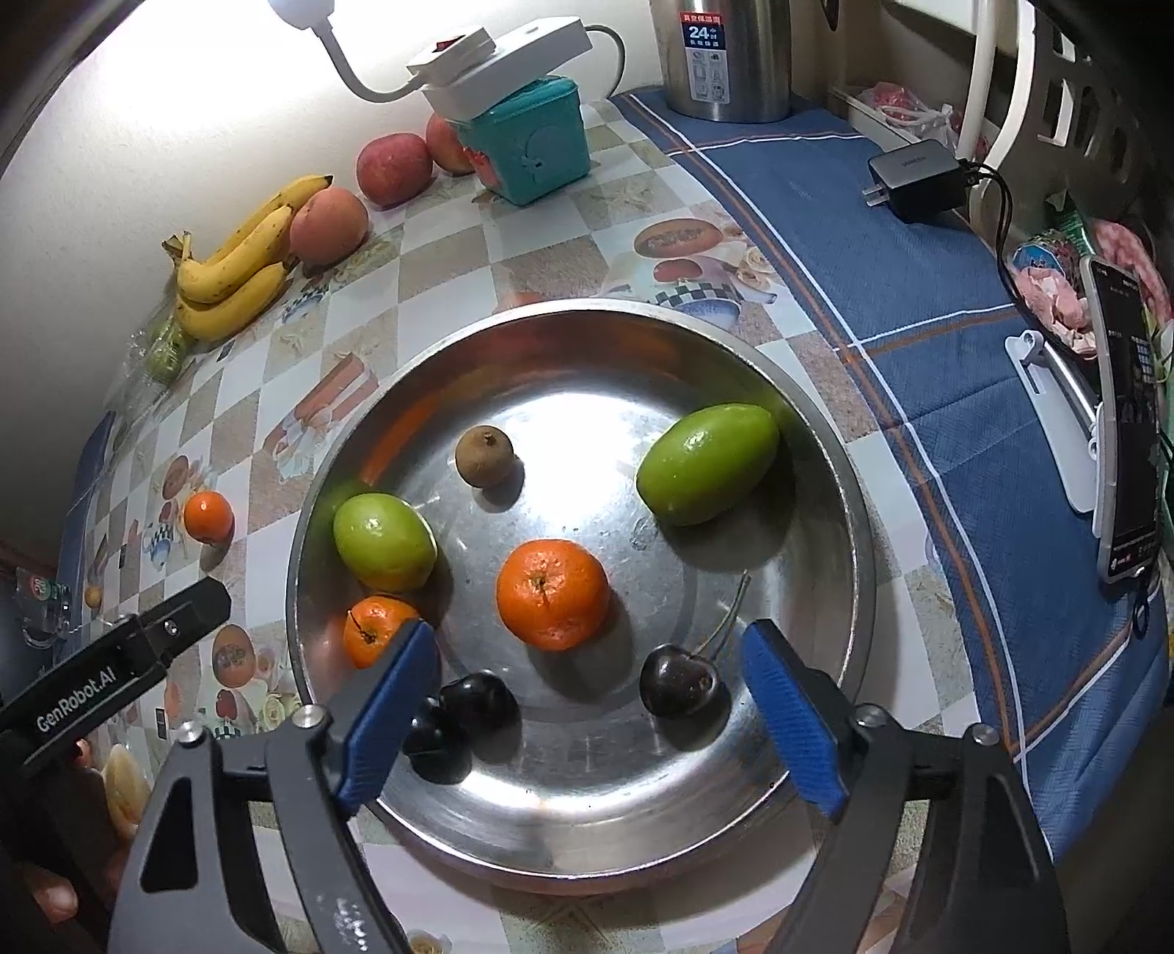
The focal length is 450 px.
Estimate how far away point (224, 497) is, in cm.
22.9
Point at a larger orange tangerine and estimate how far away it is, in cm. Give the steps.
Position in the image: (552, 593)
Edge pixels: (495, 595), (611, 595)
Apparent size = 611 - 495 = 116 px
Physical size ≈ 4.0 cm
Distance from the camera = focal length · physical size / apparent size = 450 · 4.0 / 116 = 15.5 cm
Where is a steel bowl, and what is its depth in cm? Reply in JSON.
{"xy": [844, 470], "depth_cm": 13.7}
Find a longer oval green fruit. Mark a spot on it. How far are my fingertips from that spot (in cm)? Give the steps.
Where the fingertips would meet: at (588, 628), depth ≈ 12.9 cm
Longer oval green fruit: at (706, 464), depth ≈ 14.9 cm
Ahead = object depth - fingertip depth = 14.9 - 12.9 = 2.0 cm
Right of the fingertips ≈ 4.1 cm
Down from the fingertips ≈ -5.0 cm
Total distance = √(ahead² + right² + down²) = √(2.0² + 4.1² + (-5.0)²) = 6.8 cm
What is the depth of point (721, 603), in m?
0.16
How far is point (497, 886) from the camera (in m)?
0.14
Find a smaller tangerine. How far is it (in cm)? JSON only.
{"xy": [373, 630], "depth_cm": 16.0}
